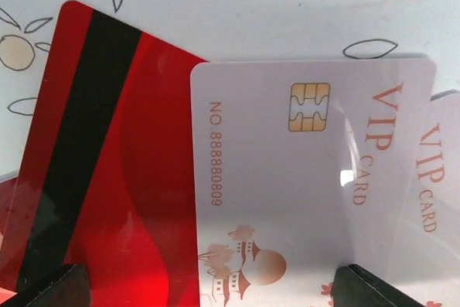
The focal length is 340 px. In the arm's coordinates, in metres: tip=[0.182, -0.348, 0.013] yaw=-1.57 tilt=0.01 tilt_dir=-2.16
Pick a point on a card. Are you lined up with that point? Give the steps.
Card: pixel (306, 125)
Where the gripper would land: (212, 273)
Error right in the picture ≈ 0.023 m
Error up in the picture ≈ 0.045 m
Picture right, in the arm's axes = (cos(yaw), sin(yaw)) = (cos(-1.57), sin(-1.57)) = (0.001, -1.000)
Picture up, in the arm's axes = (-sin(yaw), cos(yaw)) = (1.000, 0.001)
Move = error right × picture right + error up × picture up = 0.023 × (0.001, -1.000) + 0.045 × (1.000, 0.001) = (0.045, -0.023) m
Target = tip + move = (0.182, -0.348) + (0.045, -0.023) = (0.227, -0.371) m
Length of the move = √(0.045² + (-0.023)²) = 0.051 m
Lined up (within 0.02 m)? 0.051 ≥ 0.02, so no
